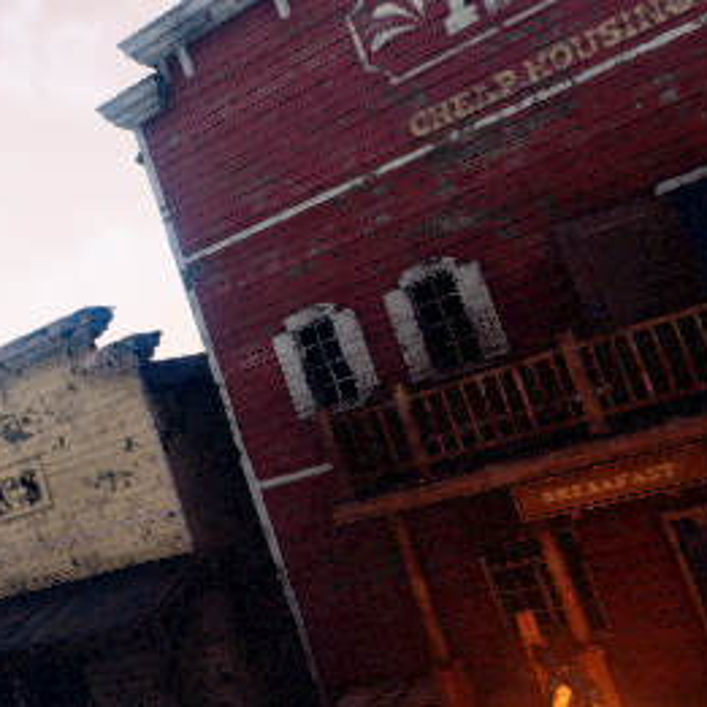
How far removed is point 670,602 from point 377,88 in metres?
8.15

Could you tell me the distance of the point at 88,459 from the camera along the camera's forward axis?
1564cm

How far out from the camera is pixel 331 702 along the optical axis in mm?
14361

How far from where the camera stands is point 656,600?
12.4m

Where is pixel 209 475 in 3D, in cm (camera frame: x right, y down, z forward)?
(-275, 226, 1607)

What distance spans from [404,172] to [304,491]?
5.28 metres

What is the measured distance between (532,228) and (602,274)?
1.50 metres

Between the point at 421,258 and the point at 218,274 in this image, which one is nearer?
the point at 421,258

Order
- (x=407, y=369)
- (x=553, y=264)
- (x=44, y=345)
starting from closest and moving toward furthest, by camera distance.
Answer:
1. (x=553, y=264)
2. (x=407, y=369)
3. (x=44, y=345)

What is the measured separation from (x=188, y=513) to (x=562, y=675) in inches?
323

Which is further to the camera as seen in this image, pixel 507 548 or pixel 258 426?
pixel 258 426

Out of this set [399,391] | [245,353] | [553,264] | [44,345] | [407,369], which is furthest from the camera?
[44,345]

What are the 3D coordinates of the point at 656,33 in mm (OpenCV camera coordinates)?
(3743, -4091, 11738)

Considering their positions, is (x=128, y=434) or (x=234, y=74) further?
(x=128, y=434)

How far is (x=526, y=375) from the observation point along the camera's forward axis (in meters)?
12.7

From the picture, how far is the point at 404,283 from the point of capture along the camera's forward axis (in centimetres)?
1318

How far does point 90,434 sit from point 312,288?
5229 mm

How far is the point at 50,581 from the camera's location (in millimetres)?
16272

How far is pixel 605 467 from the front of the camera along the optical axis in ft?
30.4

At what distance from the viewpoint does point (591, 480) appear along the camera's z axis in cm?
935

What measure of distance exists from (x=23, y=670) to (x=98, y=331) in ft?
19.8

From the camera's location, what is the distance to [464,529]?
13.3 meters

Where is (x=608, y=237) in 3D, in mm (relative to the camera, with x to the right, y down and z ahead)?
(3056, -1474, 11458)
